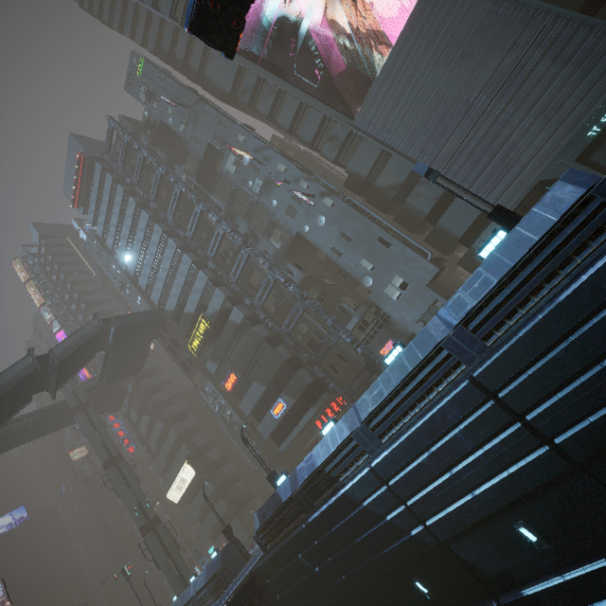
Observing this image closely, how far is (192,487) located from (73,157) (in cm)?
5100

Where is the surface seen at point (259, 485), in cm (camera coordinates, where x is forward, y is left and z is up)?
(4362, 620, -2624)

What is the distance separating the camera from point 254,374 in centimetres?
3047

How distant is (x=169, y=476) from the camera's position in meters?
46.8

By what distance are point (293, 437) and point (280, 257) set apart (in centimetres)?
1722

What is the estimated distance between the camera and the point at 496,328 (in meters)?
10.1

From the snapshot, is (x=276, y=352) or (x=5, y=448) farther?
(x=5, y=448)

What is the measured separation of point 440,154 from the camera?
19391 mm

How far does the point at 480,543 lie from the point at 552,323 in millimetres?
8570

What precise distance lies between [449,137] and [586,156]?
703 cm

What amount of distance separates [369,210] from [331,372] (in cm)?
1476

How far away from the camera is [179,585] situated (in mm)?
32188

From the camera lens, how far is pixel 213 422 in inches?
1874

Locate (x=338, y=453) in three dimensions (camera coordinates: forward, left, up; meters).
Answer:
(14.55, -1.70, -7.21)

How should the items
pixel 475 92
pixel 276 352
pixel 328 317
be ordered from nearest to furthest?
pixel 475 92, pixel 328 317, pixel 276 352

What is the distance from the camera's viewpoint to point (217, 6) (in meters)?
9.49

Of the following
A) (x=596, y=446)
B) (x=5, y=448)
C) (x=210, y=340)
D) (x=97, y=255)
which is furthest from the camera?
(x=97, y=255)

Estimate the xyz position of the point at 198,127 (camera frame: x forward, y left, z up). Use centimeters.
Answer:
(3300, 1140, 1913)

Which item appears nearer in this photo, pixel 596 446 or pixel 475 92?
pixel 596 446

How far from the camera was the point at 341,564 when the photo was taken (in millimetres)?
14758

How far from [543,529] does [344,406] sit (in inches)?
719

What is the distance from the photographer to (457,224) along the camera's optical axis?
22.1 m

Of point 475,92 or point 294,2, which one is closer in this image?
point 475,92
